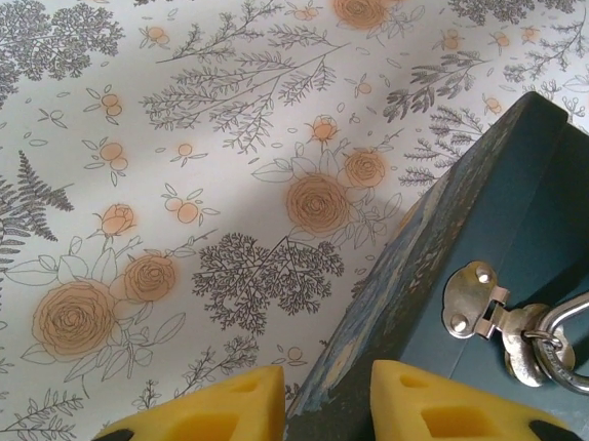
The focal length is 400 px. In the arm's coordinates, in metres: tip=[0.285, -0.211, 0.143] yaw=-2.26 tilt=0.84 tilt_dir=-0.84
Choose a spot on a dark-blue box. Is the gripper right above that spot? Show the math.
Dark-blue box: pixel (538, 199)
Going straight down, the gripper lands at: (289, 387)
Error right in the picture ~ 0.065 m
Error up in the picture ~ 0.051 m
Picture right, in the arm's axes = (cos(yaw), sin(yaw)) = (cos(-2.26), sin(-2.26)) = (-0.636, -0.772)
Picture up, in the arm's axes = (-sin(yaw), cos(yaw)) = (0.772, -0.636)
Move = error right * picture right + error up * picture up = 0.065 * (-0.636, -0.772) + 0.051 * (0.772, -0.636) = (-0.002, -0.083) m
Target = tip + move = (0.285, -0.211) + (-0.002, -0.083) = (0.283, -0.294) m
Distance to move = sqrt((-0.002)**2 + (-0.083)**2) = 0.083 m
Lined up (within 0.02 m)? 0.083 >= 0.02, so no
